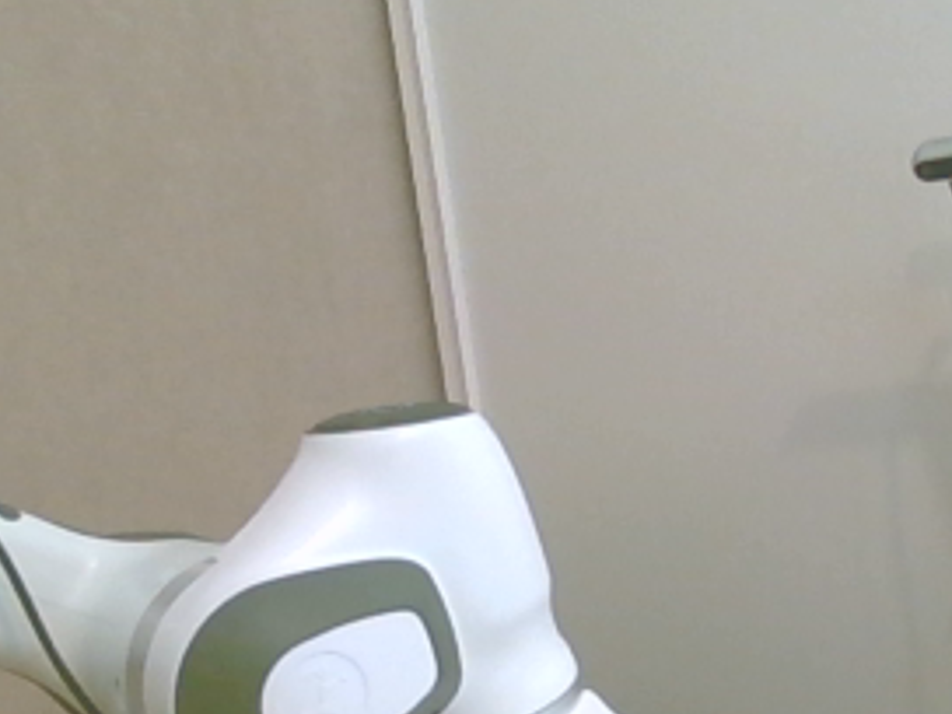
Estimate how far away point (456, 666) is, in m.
0.527
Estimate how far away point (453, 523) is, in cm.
53.3
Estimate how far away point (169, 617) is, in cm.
50.6
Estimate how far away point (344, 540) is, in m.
0.515
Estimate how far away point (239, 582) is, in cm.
49.7
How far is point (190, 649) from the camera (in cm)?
48.4
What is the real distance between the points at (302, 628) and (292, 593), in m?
0.015
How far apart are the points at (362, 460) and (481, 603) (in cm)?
7.3
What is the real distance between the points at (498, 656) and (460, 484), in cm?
7.1
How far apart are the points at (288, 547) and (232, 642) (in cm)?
4.5
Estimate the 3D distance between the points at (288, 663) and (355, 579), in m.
0.041
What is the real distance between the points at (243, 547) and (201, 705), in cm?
6.7
